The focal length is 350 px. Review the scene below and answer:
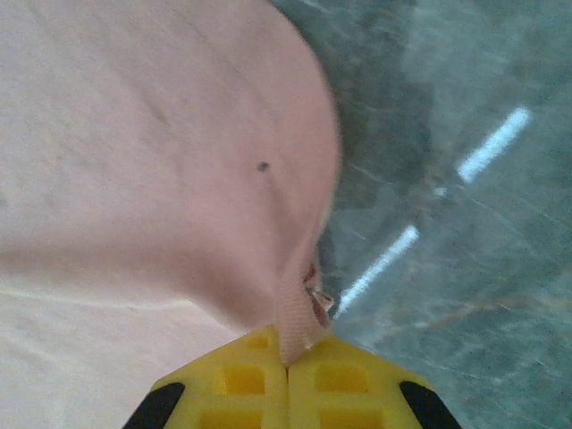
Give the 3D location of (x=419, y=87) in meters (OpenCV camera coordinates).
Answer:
(0.035, -0.034, 0.094)

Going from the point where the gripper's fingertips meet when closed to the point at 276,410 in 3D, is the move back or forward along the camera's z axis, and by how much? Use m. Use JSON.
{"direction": "back", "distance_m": 0.037}

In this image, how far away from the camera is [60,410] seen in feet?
0.71

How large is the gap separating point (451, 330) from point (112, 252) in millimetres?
138

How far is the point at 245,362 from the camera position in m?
0.07

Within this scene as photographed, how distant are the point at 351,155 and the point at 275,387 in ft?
0.23

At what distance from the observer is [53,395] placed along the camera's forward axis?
8.19 inches

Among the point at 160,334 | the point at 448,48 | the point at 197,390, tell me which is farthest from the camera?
the point at 160,334

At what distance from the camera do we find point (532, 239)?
0.364 feet

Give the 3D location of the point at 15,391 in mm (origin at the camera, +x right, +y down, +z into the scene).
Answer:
(-168, 110, 213)

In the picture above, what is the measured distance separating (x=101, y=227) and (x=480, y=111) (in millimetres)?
137

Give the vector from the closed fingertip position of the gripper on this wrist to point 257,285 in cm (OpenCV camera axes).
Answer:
(-1.3, -0.7, 4.0)

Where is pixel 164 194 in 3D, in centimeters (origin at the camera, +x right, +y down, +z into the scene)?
(-4.4, -0.6, 12.4)

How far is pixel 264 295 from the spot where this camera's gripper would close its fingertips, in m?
0.04

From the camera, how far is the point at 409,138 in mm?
101

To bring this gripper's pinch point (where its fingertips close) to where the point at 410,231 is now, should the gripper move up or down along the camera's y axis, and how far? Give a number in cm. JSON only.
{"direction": "up", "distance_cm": 2.8}

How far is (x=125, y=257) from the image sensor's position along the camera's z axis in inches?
5.49

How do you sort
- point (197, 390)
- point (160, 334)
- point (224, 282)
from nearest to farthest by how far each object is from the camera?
1. point (197, 390)
2. point (224, 282)
3. point (160, 334)

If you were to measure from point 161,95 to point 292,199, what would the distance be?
0.05 metres

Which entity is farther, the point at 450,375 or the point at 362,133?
the point at 450,375

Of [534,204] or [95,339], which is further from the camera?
[95,339]

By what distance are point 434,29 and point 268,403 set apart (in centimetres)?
9.2

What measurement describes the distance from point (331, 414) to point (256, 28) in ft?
0.30

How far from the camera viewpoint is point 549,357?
13.4 cm

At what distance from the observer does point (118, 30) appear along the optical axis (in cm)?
9.8

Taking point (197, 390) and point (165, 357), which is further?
point (165, 357)

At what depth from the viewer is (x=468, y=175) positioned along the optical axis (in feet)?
0.34
